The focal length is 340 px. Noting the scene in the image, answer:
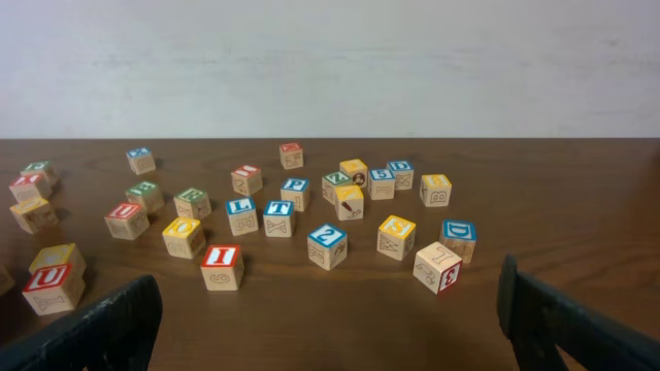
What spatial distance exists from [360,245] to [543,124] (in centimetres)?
46.1

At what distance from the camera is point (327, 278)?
1.078 ft

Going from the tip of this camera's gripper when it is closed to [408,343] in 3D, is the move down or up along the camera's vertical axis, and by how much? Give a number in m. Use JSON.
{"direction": "down", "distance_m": 0.094}

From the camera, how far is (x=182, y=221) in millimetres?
360

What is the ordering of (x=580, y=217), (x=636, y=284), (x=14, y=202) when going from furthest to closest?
(x=14, y=202)
(x=580, y=217)
(x=636, y=284)

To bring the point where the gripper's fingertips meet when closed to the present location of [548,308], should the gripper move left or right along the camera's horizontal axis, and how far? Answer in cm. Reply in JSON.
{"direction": "right", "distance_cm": 5.1}

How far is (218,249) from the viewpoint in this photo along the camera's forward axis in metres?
0.32

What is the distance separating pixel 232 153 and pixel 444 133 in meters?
0.39

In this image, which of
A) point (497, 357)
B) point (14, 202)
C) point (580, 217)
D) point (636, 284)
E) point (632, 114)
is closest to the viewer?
point (497, 357)

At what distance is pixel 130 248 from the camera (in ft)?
1.22

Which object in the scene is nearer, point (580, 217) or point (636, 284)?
point (636, 284)

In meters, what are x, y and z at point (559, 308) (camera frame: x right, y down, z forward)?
(0.052, 0.028, 0.073)

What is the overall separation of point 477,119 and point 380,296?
429 mm

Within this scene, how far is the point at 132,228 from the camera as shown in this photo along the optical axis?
1.234ft

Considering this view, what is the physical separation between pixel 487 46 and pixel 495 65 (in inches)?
1.40

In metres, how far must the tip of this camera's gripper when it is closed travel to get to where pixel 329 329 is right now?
0.21

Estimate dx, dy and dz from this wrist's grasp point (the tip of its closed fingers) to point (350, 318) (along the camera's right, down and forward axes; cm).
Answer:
(2.0, 8.2, 19.4)

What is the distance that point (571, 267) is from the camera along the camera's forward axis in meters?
0.34

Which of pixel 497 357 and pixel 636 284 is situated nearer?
pixel 497 357

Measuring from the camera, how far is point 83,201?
1.498ft

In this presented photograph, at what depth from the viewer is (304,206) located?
16.70 inches

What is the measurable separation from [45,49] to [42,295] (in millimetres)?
489

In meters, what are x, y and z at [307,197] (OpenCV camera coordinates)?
(-0.024, 0.017, 0.433)

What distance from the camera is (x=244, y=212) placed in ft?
1.23

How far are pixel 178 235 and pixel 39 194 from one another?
0.26m

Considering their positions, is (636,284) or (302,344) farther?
(636,284)

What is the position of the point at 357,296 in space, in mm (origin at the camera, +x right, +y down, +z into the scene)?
(28, 104, 309)
